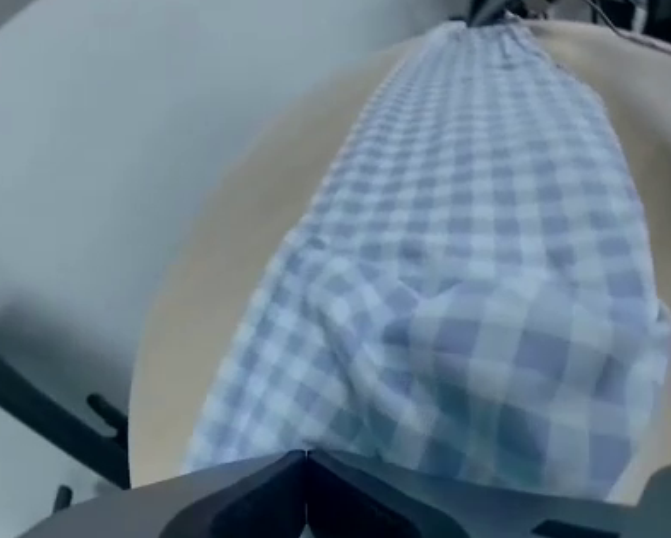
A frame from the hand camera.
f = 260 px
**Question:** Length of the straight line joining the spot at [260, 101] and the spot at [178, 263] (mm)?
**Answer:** about 653 mm

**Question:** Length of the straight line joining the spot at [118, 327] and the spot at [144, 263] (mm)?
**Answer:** about 177 mm

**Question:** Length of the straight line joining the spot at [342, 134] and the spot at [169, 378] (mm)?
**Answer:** about 286 mm

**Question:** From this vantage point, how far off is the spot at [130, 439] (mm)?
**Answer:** about 151 mm

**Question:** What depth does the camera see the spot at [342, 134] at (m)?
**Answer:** about 0.270 m

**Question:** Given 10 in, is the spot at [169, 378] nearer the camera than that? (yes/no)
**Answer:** yes

